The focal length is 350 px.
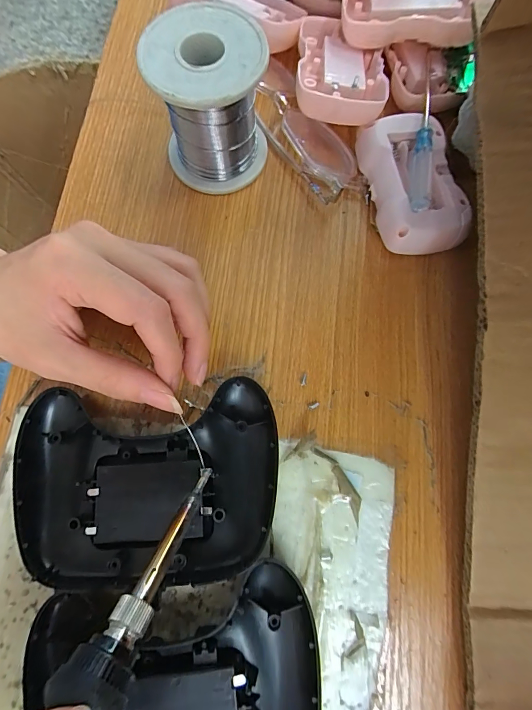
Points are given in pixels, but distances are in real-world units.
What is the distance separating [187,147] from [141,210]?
4.8cm

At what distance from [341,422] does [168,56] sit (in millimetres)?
202

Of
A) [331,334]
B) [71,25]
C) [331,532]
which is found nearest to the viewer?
[331,532]

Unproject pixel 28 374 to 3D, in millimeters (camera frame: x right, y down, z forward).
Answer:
(-133, 11, 195)

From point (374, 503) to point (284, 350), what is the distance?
0.093 metres

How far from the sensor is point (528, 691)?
0.512ft

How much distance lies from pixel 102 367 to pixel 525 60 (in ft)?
0.818

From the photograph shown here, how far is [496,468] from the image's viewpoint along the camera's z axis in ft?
0.527

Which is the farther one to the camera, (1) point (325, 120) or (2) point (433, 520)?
(1) point (325, 120)

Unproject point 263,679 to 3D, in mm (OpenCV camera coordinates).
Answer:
(-1, 146, 157)

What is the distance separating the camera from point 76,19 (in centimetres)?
120.1

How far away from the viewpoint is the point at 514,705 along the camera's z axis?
156 mm

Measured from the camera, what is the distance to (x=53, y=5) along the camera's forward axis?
121.9 centimetres

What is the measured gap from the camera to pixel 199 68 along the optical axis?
0.545 ft

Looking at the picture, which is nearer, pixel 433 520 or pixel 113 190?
pixel 433 520

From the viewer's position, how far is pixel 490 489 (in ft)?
0.529

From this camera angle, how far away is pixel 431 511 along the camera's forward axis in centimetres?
18.2

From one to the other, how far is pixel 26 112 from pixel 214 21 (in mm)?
624

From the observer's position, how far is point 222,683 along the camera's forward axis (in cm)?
15.0

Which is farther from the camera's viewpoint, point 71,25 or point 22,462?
point 71,25

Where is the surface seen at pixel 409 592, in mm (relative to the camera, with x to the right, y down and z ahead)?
(71, 118, 173)

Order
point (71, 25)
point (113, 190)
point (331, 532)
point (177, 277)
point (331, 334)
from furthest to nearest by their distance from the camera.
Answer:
point (71, 25)
point (113, 190)
point (331, 334)
point (331, 532)
point (177, 277)

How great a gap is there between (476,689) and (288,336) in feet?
0.605
